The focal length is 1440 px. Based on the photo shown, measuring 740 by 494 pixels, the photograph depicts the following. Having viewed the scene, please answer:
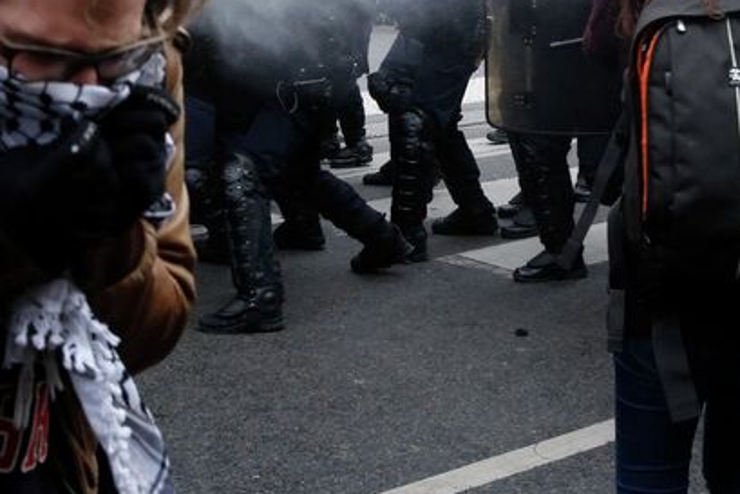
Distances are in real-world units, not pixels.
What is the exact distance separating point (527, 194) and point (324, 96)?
1.46 m

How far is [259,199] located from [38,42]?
447 centimetres

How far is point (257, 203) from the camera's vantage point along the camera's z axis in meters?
6.00

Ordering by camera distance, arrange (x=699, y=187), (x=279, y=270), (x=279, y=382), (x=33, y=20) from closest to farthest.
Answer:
1. (x=33, y=20)
2. (x=699, y=187)
3. (x=279, y=382)
4. (x=279, y=270)

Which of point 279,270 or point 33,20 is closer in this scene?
point 33,20

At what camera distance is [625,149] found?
3.02 meters

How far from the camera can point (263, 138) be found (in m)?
6.09

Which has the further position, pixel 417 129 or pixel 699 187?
pixel 417 129

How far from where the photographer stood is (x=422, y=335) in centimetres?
587

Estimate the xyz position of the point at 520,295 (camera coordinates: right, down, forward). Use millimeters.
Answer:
(673, 218, 6538)

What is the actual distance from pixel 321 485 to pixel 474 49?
3.65 m

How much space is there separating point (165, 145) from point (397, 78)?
5845 mm

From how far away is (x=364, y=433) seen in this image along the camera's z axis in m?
4.74

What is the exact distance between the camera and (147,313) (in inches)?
73.6

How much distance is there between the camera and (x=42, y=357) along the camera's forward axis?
1.74 meters

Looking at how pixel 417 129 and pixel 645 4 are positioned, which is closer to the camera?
pixel 645 4

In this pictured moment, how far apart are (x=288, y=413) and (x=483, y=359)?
979 mm

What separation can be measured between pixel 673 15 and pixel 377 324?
3.41 m

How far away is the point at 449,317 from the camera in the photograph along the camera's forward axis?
6131 mm

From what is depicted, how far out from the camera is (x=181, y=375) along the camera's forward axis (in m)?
5.33

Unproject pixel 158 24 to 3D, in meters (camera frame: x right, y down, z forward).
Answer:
(-0.26, -0.27, 1.74)

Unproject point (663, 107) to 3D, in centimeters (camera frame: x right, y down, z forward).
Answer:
(54, -26, 270)

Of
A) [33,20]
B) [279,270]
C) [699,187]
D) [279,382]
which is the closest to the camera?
[33,20]
